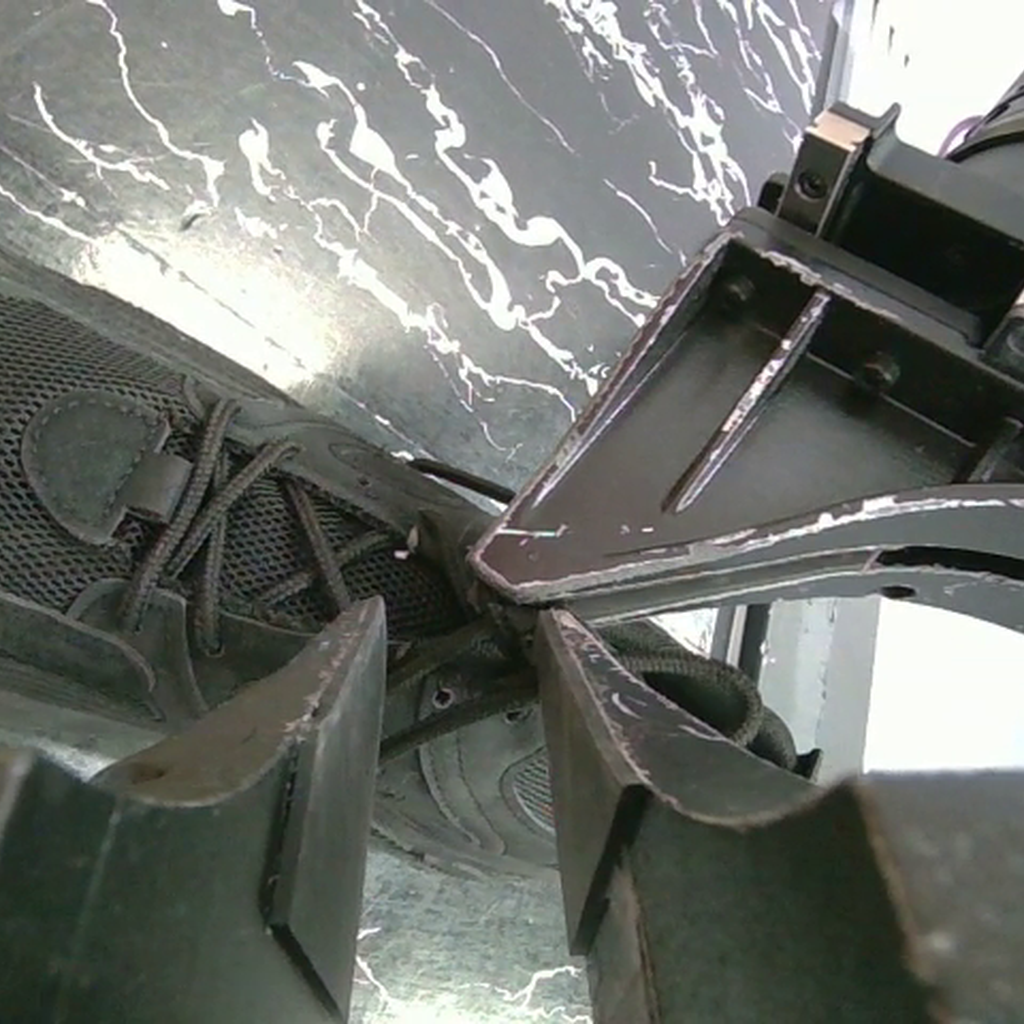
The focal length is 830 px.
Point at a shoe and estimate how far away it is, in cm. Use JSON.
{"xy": [69, 521], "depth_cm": 14.4}
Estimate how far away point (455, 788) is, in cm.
18.0
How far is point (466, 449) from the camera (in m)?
0.312
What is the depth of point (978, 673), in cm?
63.2
